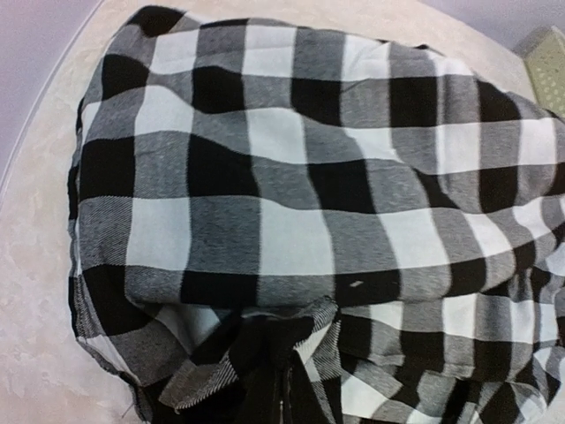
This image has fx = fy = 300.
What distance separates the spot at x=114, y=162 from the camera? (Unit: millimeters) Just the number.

159

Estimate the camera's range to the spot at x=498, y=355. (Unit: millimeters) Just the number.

179

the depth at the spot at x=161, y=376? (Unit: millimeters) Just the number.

145

